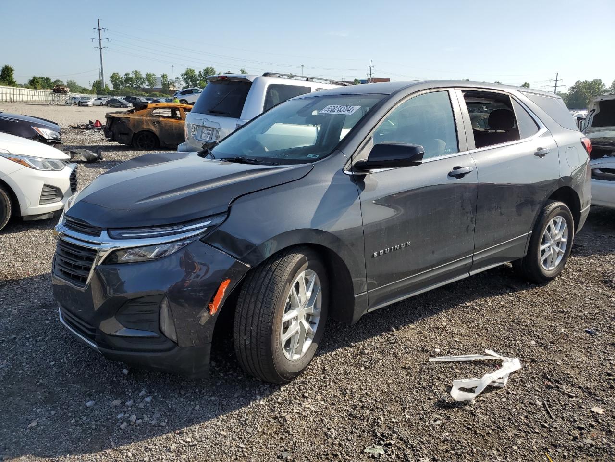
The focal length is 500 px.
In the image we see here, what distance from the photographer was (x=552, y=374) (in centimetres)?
308

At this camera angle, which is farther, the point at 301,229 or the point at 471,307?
the point at 471,307

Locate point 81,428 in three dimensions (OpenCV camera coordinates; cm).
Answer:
(-115, 101, 253)

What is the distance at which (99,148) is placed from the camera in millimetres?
15312

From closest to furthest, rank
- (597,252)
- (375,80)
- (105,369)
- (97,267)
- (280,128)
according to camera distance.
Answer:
(97,267), (105,369), (280,128), (597,252), (375,80)

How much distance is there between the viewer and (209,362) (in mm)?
2699

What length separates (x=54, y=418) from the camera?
2.61m

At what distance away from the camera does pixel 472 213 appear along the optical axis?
144 inches

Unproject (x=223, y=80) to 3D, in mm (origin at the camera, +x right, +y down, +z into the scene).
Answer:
(-1397, -2495, 8227)

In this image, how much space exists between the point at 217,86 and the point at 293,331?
254 inches

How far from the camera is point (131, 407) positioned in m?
2.72

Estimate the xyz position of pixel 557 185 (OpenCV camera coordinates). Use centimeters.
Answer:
(220, -40, 436)

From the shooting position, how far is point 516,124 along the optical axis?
4.33 m

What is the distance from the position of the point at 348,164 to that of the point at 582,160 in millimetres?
2841

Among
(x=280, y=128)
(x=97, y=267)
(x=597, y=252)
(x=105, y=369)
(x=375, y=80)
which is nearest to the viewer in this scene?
(x=97, y=267)

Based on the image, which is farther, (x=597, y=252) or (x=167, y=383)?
(x=597, y=252)

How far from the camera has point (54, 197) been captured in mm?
6207

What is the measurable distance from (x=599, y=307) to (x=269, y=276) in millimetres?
3056

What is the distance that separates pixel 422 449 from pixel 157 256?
5.27 feet

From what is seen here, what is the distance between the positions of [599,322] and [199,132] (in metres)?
6.61

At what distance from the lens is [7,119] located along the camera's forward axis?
352 inches

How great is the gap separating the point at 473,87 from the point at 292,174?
6.64 ft

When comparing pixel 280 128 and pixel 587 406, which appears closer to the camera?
pixel 587 406
